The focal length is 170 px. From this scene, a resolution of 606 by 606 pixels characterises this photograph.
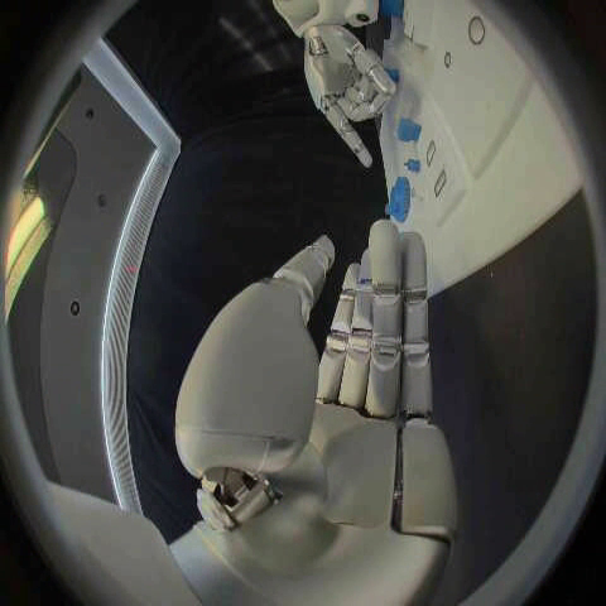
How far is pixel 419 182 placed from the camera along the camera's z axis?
17.5 cm

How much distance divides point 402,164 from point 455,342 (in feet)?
0.792

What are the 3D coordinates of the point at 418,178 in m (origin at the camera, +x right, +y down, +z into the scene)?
(0.152, -0.136, 0.176)

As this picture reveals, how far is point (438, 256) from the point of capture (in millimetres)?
154

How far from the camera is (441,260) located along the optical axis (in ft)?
0.491

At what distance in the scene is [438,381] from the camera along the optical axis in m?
0.150

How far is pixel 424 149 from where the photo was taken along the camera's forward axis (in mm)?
141

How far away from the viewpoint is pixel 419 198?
0.600 ft

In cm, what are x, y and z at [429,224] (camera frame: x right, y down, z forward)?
(15.1, -7.8, 16.6)

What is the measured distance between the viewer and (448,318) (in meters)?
0.138

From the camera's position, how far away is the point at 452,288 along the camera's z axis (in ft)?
0.429

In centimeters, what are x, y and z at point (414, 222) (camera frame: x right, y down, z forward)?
(15.9, -9.5, 20.8)

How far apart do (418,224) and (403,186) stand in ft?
0.197

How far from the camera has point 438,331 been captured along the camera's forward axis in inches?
6.21
